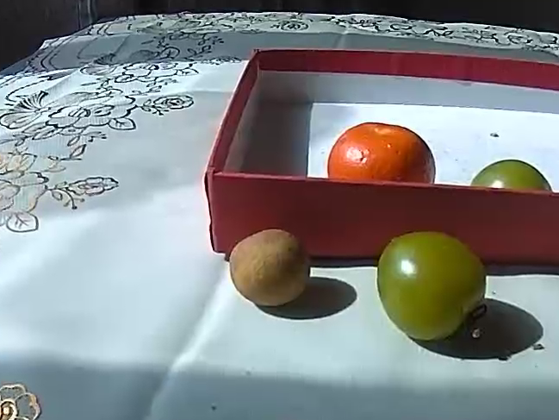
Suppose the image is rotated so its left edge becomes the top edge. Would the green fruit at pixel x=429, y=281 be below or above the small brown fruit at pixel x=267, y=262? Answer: below
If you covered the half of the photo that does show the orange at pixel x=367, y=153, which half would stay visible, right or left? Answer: left
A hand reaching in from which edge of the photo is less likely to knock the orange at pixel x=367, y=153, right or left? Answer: left
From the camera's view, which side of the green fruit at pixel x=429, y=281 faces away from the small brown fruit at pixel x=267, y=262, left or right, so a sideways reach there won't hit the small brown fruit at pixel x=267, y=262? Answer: right
